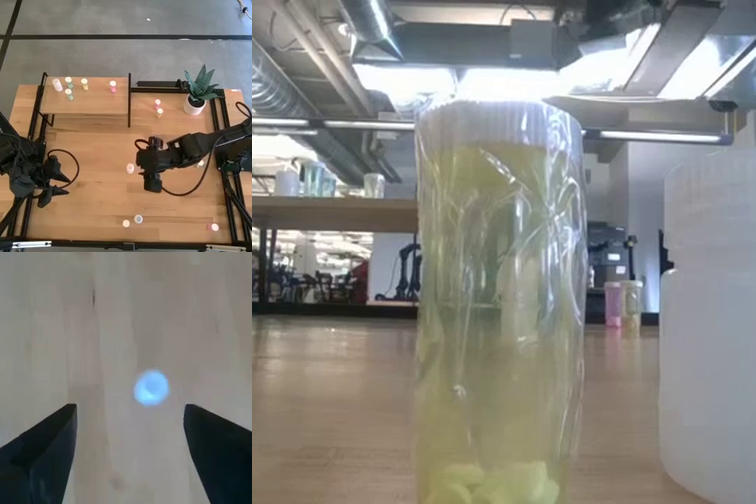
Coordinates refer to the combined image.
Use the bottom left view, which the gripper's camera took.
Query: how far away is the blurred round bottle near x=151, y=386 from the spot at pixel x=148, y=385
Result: 3mm.
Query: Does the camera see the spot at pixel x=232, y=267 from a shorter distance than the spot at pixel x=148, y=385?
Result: No.
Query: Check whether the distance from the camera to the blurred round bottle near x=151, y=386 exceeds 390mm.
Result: No.
